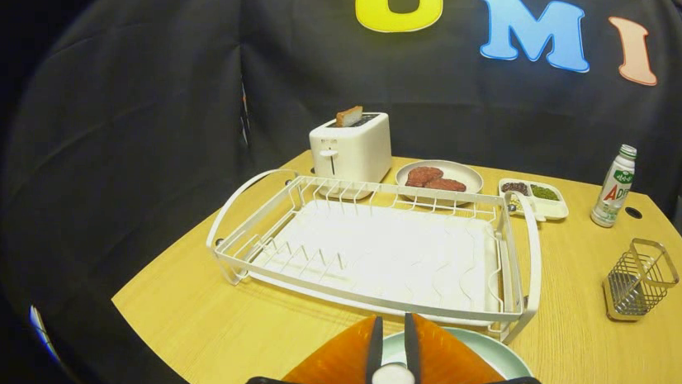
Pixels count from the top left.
The range from the camera to the pale green plate at <499, 356> is 7.2 inches.
The white toaster at <352, 146> has a depth from the camera of 19.7 inches.
The estimated distance from the bottle at <614, 187> to the spot at <219, 193> is 47.3 inches.
Seen from the camera, the bottle at <614, 187> lies at a depth of 12.5 inches.
The distance from the camera to the spot at <457, 267> is 13.8 inches.
The z-distance from the camera to the white spoon at <393, 381> is 2.8 inches.
In this image, the depth of the spot at <219, 193> is roughly 39.0 inches.
From the lens, the spot at <476, 220> is about 17.3 inches away.
